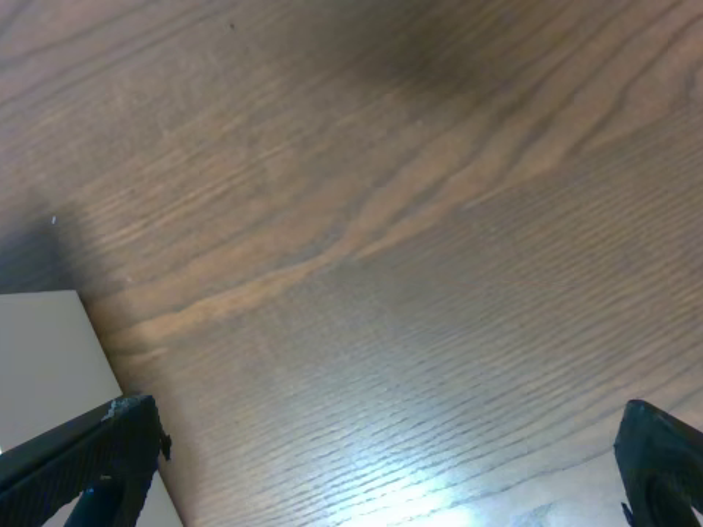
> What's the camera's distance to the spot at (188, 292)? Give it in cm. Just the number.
32.3
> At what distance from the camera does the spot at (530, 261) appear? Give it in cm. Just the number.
27.9
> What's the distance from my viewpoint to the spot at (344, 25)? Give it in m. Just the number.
0.304
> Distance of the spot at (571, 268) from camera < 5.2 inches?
no
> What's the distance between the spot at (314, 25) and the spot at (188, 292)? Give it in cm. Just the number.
19.3
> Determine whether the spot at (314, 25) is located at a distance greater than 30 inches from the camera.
no
